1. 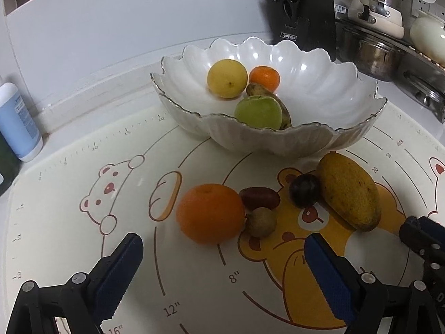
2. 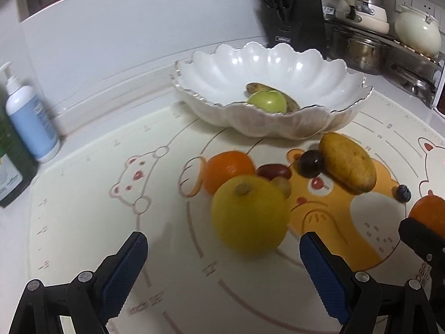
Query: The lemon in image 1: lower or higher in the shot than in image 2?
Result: higher
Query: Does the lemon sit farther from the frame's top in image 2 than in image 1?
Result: yes
